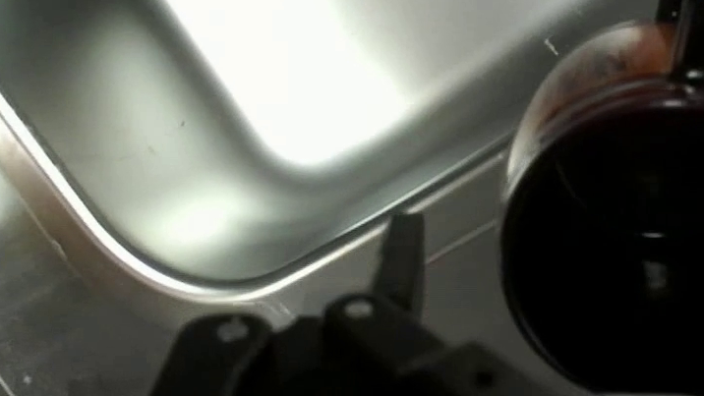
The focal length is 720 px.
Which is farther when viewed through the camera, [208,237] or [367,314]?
[208,237]

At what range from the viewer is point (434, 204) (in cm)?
30.6

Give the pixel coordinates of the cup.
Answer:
(667, 233)

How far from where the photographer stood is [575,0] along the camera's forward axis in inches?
15.48

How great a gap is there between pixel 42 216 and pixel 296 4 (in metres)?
0.20

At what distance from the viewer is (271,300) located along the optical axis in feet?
1.14

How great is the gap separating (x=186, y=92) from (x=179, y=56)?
0.04m

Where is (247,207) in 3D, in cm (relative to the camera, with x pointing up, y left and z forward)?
(-0.5, 5.8, 43.0)

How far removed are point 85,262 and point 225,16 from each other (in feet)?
0.63

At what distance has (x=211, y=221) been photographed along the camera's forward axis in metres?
0.41

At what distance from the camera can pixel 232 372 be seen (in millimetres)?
104

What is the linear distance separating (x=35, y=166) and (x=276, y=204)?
0.410ft

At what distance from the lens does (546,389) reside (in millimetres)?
89

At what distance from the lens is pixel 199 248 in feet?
1.27

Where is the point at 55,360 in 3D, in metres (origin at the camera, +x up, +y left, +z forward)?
(-0.088, 0.158, 0.425)

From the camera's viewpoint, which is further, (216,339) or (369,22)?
(369,22)

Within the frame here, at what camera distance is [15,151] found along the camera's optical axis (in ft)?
1.25
